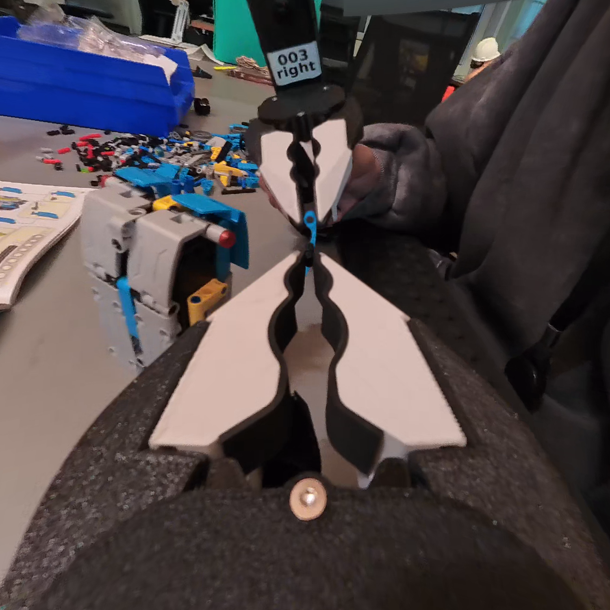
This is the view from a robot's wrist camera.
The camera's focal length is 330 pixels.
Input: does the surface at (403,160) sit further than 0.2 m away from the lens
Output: Yes
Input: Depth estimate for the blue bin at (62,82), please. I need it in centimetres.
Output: 44.9 cm
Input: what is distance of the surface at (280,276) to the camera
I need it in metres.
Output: 0.115 m
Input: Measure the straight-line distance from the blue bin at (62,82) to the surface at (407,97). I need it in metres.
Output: 1.234 m
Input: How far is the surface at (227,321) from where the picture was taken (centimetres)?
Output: 9.5 cm
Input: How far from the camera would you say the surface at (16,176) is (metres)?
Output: 0.361 m
